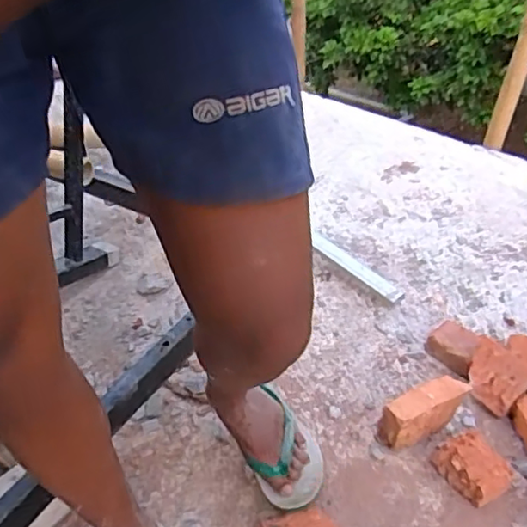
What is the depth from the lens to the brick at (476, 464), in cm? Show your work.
Edge pixels: (446, 439), (501, 496)
Real size across the line of sight ≈ 13.1 cm
Apparent size = sqrt((501 - 446)^2 + (496 - 439)^2) = 79 px
Focal length ≈ 610 px
Depth = focal length * real size / apparent size = 610 * 13.1 / 79 = 101.2 cm
